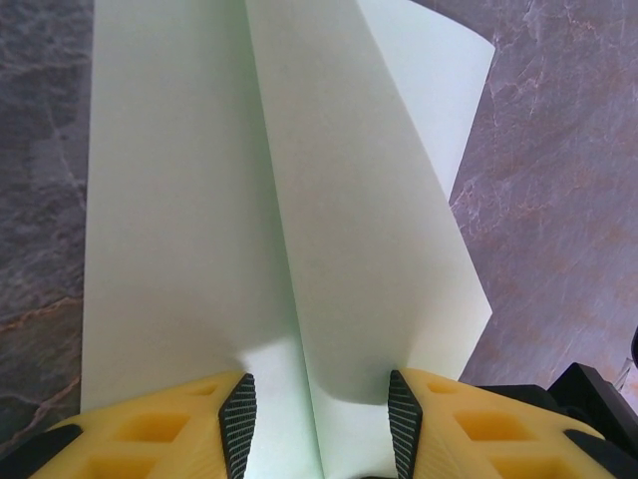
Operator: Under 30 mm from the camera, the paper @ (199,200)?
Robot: no
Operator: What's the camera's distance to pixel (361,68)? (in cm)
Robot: 8.1 cm
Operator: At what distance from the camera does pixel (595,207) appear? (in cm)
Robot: 22.3 cm
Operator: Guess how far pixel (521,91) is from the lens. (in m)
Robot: 0.130 m
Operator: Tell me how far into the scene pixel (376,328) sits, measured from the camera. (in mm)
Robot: 102 mm
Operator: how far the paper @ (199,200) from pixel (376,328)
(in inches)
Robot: 2.3 in
